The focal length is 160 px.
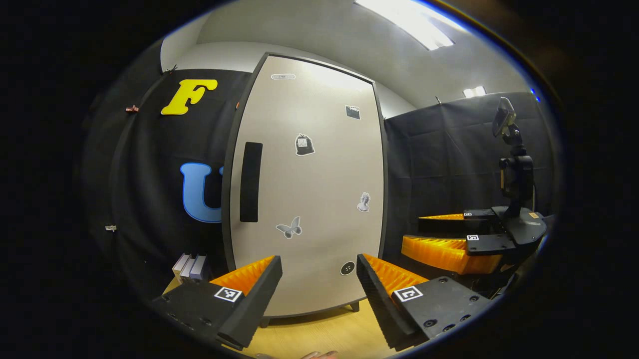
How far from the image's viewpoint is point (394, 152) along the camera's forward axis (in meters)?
1.242

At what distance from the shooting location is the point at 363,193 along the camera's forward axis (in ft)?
1.203

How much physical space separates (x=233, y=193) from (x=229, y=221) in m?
0.058

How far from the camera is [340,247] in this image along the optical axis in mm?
332

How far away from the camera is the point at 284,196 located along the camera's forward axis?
295 millimetres

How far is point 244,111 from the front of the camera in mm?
276

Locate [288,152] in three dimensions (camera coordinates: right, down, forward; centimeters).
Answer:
(-5.8, -6.6, 30.6)

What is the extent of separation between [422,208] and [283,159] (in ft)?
3.763

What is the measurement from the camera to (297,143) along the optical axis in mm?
315

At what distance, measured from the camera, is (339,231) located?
1.096ft

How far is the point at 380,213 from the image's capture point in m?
0.385

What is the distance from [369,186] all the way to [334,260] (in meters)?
0.217

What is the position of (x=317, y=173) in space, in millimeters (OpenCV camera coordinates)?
(-1, -20, 326)

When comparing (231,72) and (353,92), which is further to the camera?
(231,72)

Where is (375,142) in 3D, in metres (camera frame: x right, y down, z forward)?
(0.154, -0.121, 0.398)

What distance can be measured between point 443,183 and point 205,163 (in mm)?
1455

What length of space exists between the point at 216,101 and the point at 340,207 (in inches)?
35.12

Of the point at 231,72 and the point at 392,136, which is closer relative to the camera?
the point at 231,72

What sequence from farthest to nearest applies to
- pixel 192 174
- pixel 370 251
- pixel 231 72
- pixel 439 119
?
pixel 439 119
pixel 231 72
pixel 192 174
pixel 370 251

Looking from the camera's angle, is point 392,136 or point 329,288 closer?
point 329,288

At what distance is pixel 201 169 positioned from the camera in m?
0.591

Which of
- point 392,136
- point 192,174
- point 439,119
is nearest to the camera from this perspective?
point 192,174

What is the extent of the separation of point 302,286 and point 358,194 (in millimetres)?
279
